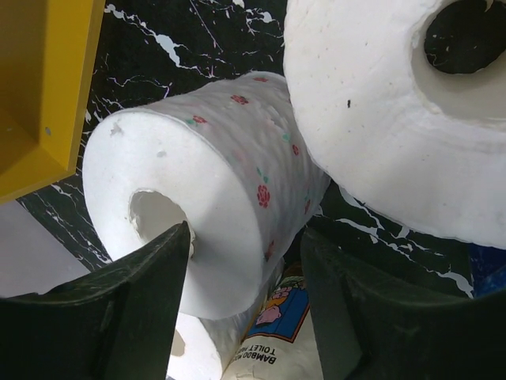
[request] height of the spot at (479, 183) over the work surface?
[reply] 4.0 inches
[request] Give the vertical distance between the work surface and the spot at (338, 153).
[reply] 4.0 inches
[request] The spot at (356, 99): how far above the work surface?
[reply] 4.0 inches
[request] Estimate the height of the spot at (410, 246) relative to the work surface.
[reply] 0.0 inches
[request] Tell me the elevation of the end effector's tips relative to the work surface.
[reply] 3.6 inches
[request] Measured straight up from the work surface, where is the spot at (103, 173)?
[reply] 4.5 inches
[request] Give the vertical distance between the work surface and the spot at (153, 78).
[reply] 0.0 inches
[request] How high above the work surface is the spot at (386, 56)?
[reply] 4.0 inches
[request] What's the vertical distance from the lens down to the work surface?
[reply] 7.8 inches
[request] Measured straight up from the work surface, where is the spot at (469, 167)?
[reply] 4.0 inches
